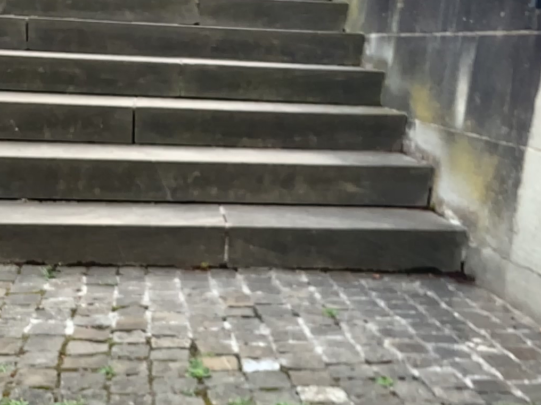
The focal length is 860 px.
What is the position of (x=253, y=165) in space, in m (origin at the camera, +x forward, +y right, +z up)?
(2.95, -0.06, 0.13)

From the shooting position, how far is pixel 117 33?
391cm

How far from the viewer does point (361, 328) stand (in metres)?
2.23

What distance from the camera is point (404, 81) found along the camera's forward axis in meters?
3.35

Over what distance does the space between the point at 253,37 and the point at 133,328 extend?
2173mm

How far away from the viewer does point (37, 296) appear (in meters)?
2.32

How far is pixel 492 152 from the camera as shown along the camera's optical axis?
2.60 meters

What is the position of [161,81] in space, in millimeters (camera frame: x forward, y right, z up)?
(3505, -449, 499)

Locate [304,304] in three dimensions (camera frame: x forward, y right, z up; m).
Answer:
(2.41, 0.10, -0.28)

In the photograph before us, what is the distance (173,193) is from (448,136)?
95cm

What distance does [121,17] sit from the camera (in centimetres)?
406

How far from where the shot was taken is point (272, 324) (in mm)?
2219

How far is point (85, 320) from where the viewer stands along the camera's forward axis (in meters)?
2.15

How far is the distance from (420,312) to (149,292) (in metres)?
0.76

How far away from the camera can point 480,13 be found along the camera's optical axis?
2.75 metres
